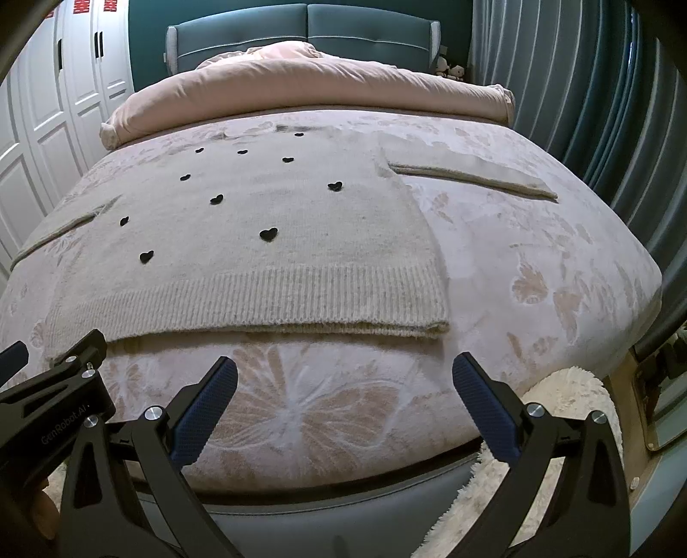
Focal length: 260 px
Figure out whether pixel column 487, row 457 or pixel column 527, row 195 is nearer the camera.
pixel column 487, row 457
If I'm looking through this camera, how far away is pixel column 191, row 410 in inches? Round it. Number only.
3
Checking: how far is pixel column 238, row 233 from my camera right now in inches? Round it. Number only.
10
